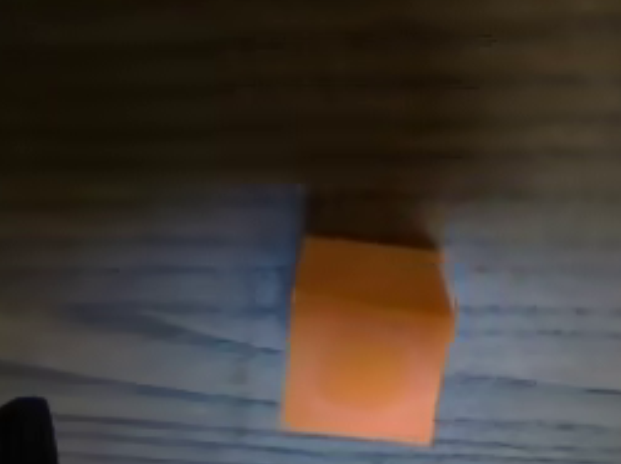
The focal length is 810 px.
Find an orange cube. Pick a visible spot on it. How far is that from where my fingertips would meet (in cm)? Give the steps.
Where the fingertips would meet: pixel (359, 453), depth: about 9.6 cm
Orange cube: pixel (371, 303), depth: about 12.9 cm
Ahead = object depth - fingertip depth = 12.9 - 9.6 = 3.3 cm
Right of the fingertips: about 0.2 cm
Down from the fingertips: about -1.2 cm
Distance = sqrt(ahead^2 + right^2 + down^2) = sqrt(3.3^2 + 0.2^2 + (-1.2)^2) = 3.5 cm
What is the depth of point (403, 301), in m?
0.132
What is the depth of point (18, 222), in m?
0.153
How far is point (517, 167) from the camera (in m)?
0.152
